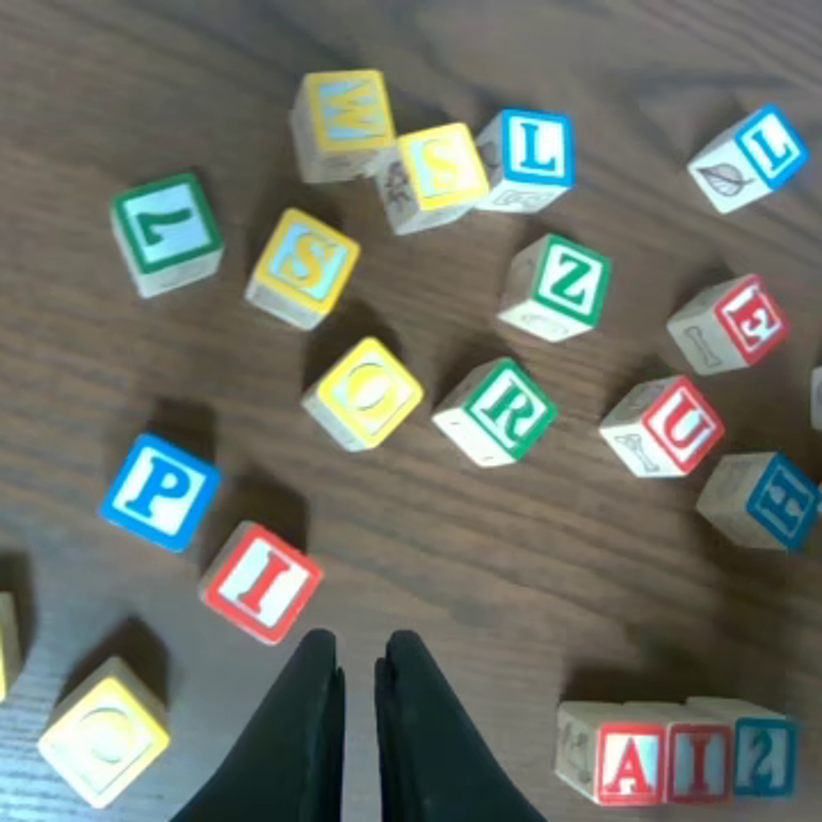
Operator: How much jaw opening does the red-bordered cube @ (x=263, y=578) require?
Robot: 0.032 m
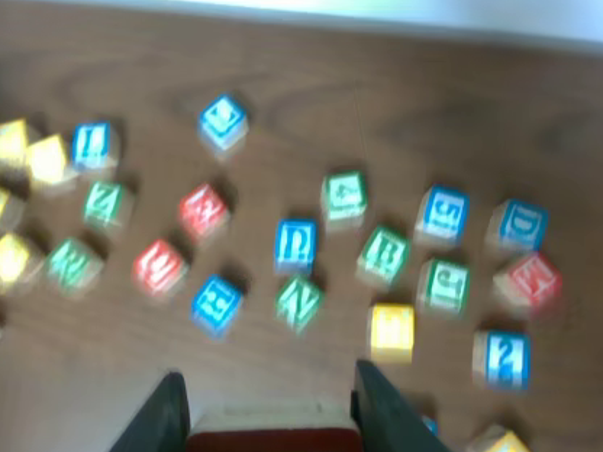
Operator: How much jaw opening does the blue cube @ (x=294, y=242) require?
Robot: 0.032 m
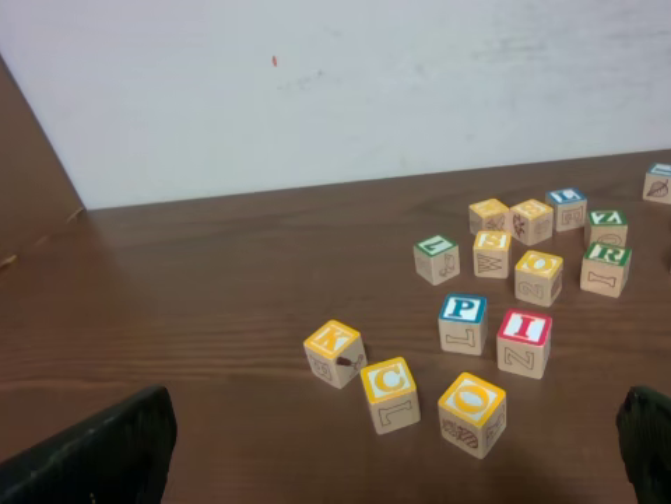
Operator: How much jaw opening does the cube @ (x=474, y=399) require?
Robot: 0.041 m
